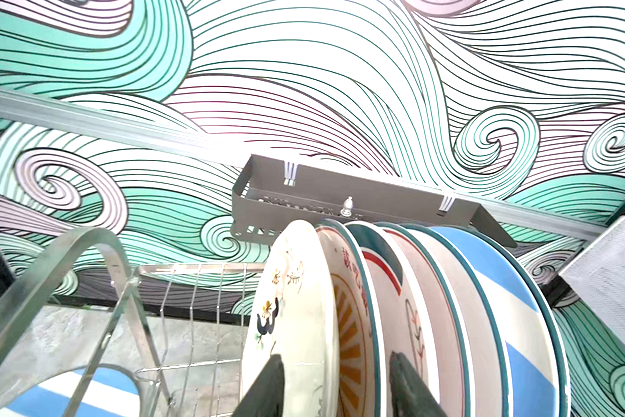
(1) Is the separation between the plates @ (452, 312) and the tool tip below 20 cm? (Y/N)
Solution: Y.
